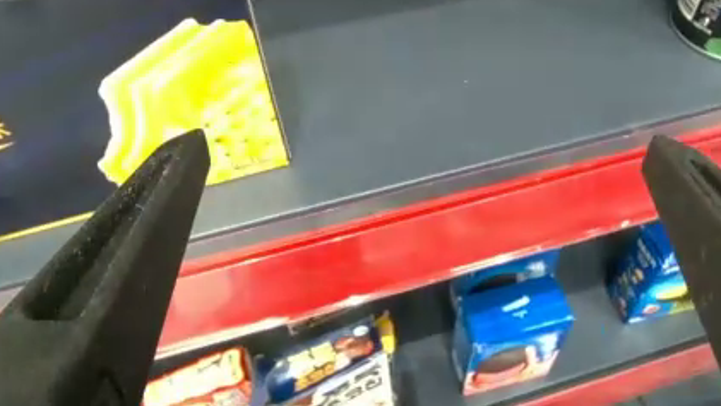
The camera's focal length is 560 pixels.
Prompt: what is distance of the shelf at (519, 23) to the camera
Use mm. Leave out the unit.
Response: 307

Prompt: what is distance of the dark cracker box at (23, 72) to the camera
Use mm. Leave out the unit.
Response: 189

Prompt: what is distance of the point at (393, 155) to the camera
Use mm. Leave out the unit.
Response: 259

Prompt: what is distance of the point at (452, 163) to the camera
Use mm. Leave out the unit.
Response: 253

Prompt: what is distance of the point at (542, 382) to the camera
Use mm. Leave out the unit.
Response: 598

